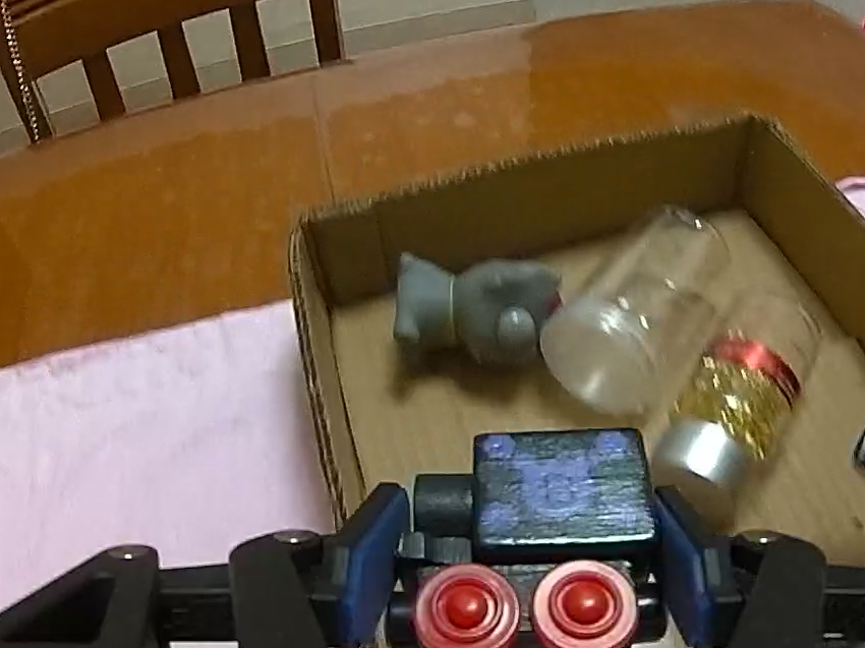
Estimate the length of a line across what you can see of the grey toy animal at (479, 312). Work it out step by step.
True size ≈ 6.4 cm
Endpoints: (396, 307), (546, 317)
Size in the image = sqrt((546 - 396)^2 + (317 - 307)^2) = 150 px
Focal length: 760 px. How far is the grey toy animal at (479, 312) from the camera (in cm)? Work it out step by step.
Depth = focal length * true size / size in the image = 760 * 6.4 / 150 = 32.4 cm
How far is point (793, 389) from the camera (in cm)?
28.7
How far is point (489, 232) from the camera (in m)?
0.376
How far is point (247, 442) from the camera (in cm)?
33.3
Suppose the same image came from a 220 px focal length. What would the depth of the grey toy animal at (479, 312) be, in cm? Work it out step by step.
Depth = focal length * true size / size in the image = 220 * 6.4 / 150 = 9.4 cm
